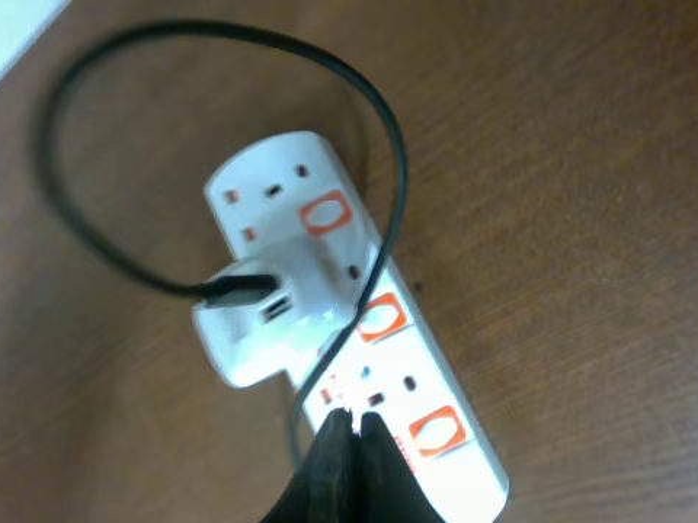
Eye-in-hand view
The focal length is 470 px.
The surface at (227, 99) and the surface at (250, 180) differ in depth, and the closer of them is the surface at (250, 180).
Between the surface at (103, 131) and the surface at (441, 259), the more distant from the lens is the surface at (103, 131).
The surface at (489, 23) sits 0.235 metres from the camera.
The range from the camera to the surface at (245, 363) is 0.212 metres.
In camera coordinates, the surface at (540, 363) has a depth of 0.219 metres.
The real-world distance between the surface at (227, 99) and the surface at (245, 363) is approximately 0.172 metres.
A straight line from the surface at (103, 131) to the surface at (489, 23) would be 0.266 metres long.
